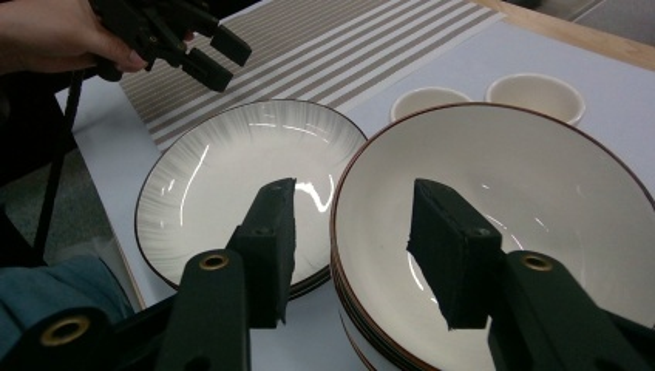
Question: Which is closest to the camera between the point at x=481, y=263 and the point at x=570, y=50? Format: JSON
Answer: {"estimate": "point at x=481, y=263"}

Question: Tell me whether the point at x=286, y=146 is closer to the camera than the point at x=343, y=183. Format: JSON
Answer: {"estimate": false}

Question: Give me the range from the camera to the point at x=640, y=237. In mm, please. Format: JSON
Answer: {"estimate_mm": 117}

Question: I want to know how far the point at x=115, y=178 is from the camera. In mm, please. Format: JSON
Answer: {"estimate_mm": 341}

